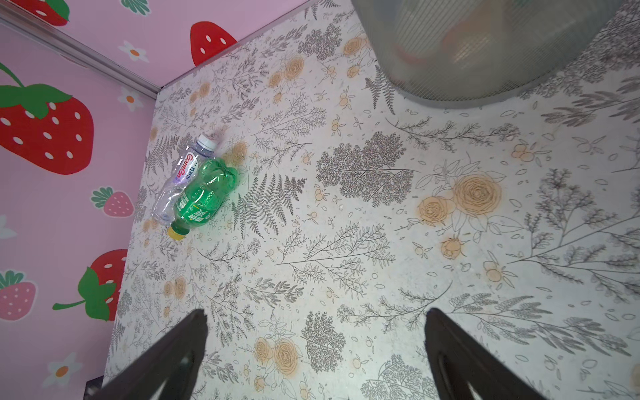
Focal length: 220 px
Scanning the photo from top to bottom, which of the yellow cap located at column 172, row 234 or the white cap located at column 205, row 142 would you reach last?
The yellow cap.
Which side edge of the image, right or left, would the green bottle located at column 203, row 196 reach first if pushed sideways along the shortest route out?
Left.
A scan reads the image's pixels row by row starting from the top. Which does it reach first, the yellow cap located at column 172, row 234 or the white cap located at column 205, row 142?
The white cap.
